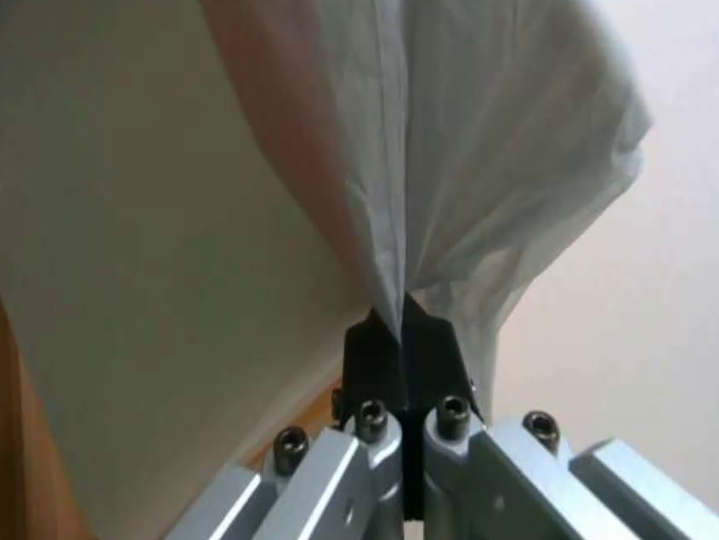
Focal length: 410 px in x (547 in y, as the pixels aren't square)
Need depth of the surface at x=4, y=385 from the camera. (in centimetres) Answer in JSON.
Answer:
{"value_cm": 46.4}
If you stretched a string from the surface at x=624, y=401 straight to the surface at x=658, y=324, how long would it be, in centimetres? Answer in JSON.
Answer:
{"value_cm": 9.7}
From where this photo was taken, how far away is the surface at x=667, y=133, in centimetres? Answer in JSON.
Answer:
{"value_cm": 63.4}
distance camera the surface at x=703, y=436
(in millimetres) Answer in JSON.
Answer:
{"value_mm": 512}
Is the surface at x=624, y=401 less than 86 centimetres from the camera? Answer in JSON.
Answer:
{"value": true}
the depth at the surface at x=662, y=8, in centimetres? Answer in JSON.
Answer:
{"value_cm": 69.4}
